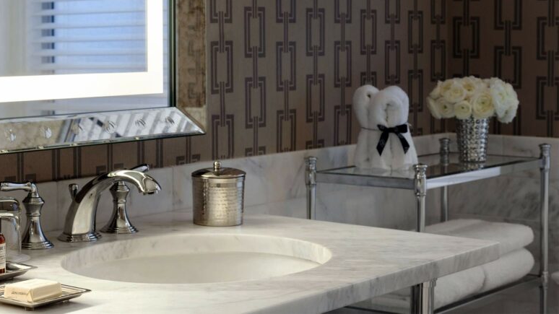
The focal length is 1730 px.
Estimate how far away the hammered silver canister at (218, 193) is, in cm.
324.5
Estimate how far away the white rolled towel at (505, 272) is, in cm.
388.0
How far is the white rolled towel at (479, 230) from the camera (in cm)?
393.7
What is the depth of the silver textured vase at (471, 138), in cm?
401.7
